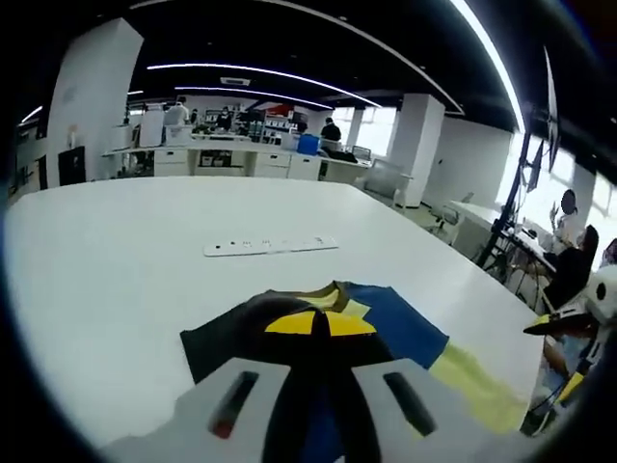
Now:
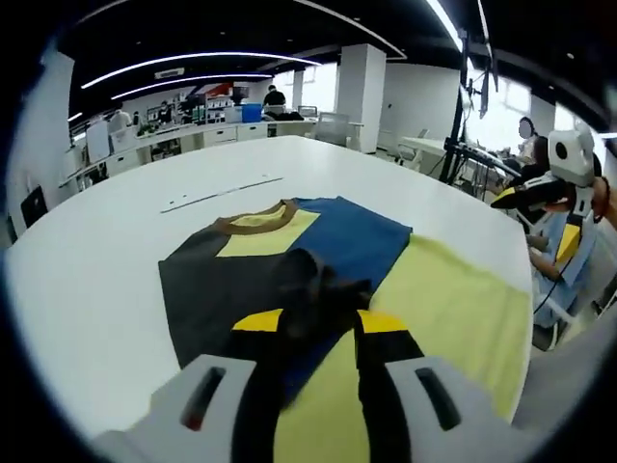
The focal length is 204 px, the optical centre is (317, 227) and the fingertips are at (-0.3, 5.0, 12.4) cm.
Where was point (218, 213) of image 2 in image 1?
[267, 281]
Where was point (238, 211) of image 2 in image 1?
[289, 285]
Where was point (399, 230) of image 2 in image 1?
[437, 337]
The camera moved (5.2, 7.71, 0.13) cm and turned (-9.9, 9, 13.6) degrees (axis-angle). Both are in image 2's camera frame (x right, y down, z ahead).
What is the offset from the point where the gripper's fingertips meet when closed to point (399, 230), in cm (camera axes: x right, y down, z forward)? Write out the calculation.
In image 1: (437, 337)
Lens distortion: too large to triangulate
Depth by eye ≈ 28.8 cm
Right of the camera ≈ 12.2 cm
Down from the camera ≈ 0.4 cm
Offset = (right, down, depth) - fingertips = (12.2, 0.4, 28.8) - (-0.3, 5.0, 12.4) = (12.5, -4.6, 16.4) cm
Between the fingers? no
